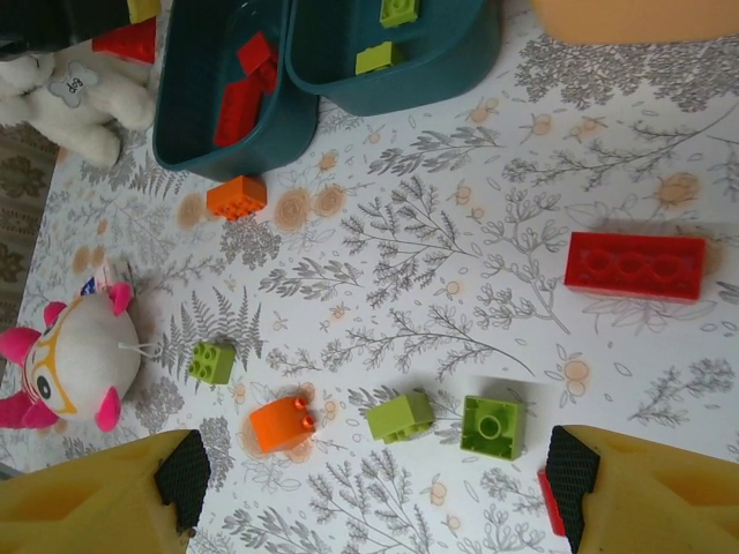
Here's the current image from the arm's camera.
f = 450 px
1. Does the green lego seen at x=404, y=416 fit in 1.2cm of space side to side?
No.
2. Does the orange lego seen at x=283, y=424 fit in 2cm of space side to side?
No.
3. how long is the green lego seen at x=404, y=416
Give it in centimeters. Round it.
Roughly 4cm.
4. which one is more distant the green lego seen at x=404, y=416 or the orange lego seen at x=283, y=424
The orange lego.
